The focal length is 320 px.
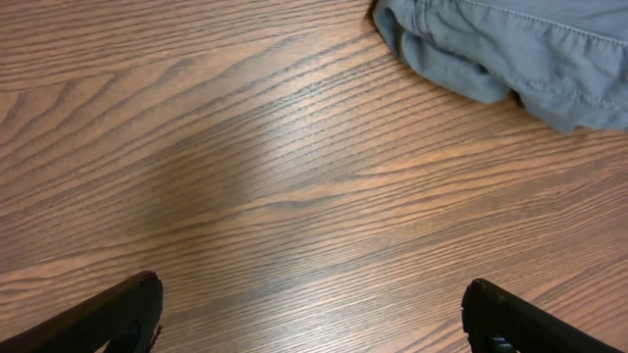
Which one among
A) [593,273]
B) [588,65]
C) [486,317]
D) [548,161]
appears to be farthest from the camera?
[593,273]

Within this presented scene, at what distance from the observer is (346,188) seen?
273mm

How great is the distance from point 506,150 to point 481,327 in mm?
258

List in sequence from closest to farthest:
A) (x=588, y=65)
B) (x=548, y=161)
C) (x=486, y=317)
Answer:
(x=486, y=317), (x=588, y=65), (x=548, y=161)

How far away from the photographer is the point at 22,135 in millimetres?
226

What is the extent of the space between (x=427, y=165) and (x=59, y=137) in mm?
292

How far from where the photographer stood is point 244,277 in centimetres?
26.6

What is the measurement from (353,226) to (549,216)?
20.1cm

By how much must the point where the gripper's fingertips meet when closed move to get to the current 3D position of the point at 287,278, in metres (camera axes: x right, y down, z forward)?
(-0.023, 0.053, 0.178)

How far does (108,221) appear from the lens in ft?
0.795

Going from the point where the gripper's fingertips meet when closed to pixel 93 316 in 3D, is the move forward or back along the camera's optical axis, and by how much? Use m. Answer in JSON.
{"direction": "back", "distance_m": 0.028}

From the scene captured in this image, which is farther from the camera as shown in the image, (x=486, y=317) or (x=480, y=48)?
(x=480, y=48)

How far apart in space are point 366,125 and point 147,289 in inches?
8.49

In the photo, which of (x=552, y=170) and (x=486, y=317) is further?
(x=552, y=170)

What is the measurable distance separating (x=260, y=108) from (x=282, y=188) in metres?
0.067

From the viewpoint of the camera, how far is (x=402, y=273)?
29.2 cm

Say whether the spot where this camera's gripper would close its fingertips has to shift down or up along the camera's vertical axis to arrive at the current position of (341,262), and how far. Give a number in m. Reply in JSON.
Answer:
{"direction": "down", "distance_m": 0.041}

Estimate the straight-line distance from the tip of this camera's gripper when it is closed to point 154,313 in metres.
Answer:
0.046

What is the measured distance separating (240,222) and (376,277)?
0.130 metres

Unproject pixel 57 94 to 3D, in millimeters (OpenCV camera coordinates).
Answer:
(-185, -59, 227)

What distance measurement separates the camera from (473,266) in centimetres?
30.4

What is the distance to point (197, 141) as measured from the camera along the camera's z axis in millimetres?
247

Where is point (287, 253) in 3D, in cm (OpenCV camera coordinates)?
(-2.4, 6.5, 27.0)

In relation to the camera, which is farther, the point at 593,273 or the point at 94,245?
the point at 593,273

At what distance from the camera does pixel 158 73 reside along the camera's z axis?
237 millimetres

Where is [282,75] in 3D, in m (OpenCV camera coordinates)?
(-0.026, -0.080, 0.252)

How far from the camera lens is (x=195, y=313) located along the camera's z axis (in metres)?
0.263
